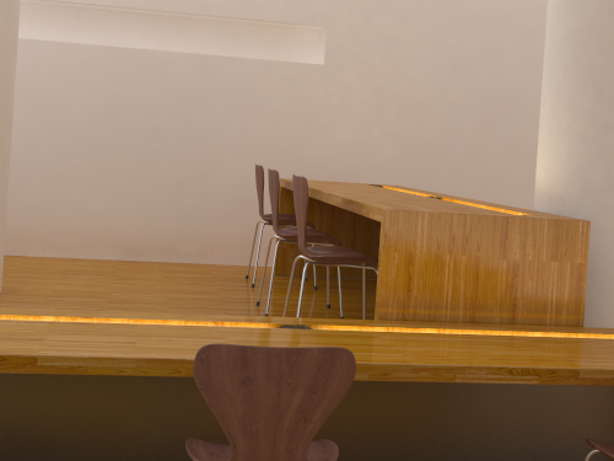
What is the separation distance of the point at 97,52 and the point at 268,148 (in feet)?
4.14

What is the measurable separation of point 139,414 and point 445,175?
4.27 m

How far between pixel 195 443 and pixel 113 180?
14.8 ft

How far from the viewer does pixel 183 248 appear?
7.31m

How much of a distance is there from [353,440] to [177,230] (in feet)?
12.4

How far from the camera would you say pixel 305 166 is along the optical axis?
737 cm

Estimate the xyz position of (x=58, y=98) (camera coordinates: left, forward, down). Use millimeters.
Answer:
(1589, 7120, -848)

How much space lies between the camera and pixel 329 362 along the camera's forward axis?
266cm

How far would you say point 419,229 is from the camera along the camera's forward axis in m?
3.76

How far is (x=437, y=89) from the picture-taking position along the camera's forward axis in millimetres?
7452

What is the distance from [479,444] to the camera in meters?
3.79

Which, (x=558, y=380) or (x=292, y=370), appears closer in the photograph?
(x=292, y=370)

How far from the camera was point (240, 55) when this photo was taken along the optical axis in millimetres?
7469

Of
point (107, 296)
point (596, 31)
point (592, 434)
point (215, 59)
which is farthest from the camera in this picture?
point (215, 59)

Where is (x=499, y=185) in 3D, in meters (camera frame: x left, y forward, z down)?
(-1.35, 7.57, -0.32)

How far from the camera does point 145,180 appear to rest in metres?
7.23

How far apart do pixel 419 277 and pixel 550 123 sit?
1.05 metres

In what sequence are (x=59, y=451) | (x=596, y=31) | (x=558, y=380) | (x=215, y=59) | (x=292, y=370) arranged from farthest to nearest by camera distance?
(x=215, y=59)
(x=596, y=31)
(x=59, y=451)
(x=558, y=380)
(x=292, y=370)

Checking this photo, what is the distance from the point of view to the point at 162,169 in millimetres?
7244

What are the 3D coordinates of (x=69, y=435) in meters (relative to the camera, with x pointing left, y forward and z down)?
(0.75, 3.60, 0.65)

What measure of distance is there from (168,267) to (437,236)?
3.50 metres

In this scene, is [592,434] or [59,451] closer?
[59,451]

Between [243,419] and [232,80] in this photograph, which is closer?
[243,419]
